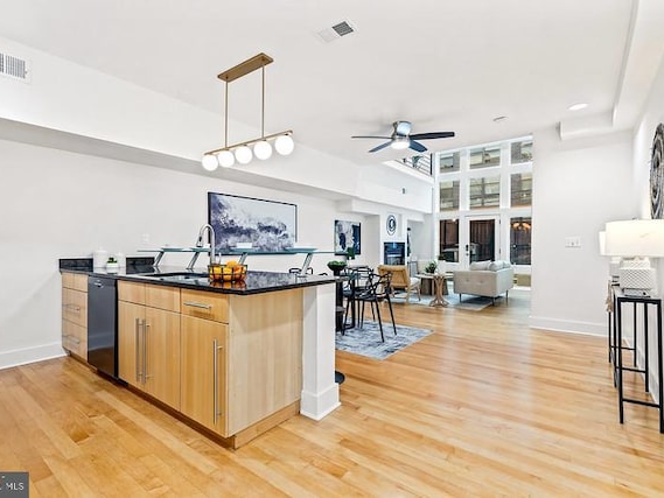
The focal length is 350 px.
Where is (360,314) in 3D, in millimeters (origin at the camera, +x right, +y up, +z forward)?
(421, -997, 5366)

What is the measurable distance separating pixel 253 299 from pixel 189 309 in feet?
1.40

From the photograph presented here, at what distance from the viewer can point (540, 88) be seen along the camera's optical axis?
12.0 ft

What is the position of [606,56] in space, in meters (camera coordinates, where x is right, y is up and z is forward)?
(2.31, 1.62, 3.03)

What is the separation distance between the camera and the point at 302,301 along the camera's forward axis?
2.40 m

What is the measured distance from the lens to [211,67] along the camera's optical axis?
3.09 m

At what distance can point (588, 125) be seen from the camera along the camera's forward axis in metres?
4.54

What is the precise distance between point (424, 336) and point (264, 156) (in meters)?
3.05

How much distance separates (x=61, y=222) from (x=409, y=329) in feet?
14.0

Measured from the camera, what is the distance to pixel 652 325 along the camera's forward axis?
111 inches

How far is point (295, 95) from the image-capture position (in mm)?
3717

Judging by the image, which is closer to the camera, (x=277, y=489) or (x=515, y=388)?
(x=277, y=489)

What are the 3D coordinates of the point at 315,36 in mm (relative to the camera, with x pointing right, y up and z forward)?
(-127, 1618, 2671)

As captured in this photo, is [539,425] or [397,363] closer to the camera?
[539,425]

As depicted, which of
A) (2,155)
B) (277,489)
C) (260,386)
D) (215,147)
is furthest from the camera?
(215,147)

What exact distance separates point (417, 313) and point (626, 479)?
4283mm

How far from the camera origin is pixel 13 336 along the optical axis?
3265 millimetres

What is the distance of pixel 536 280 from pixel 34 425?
5645mm

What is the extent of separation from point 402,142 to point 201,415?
387 centimetres

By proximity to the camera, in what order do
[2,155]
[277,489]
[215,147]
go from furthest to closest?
[215,147]
[2,155]
[277,489]

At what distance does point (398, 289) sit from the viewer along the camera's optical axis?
24.1 feet

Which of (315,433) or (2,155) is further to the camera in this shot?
(2,155)

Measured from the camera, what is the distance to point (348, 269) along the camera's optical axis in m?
5.51
